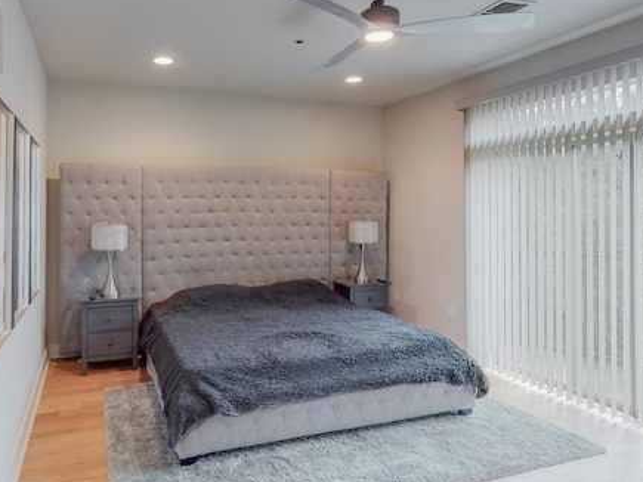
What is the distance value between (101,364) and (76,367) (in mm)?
210

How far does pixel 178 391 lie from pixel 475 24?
2.51m

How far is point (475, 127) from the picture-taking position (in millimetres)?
4412

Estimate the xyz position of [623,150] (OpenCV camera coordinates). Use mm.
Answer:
(1934, -588, 3258)

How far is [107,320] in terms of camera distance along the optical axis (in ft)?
13.3

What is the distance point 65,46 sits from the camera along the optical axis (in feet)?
11.2

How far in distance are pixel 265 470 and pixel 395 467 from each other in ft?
2.29

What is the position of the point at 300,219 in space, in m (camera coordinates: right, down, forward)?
(-0.23, -0.23, 5.05)

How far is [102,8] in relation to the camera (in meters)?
2.80

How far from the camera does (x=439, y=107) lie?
481 centimetres

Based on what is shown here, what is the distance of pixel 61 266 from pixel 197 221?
128 centimetres

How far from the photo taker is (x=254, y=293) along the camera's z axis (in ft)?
14.9

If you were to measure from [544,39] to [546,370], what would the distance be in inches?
96.0

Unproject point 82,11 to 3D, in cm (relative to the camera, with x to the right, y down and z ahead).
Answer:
(-147, -141, 283)

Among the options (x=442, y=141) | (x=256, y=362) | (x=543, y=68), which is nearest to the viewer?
(x=256, y=362)

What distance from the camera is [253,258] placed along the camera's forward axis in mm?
4861

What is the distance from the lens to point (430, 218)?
497 centimetres

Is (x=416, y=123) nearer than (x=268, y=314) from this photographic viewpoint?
No

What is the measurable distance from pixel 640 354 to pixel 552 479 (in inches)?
44.5

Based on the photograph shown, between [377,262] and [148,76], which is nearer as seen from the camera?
[148,76]

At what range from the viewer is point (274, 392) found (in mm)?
2739

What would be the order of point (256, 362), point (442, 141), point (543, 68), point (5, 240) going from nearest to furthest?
point (5, 240), point (256, 362), point (543, 68), point (442, 141)
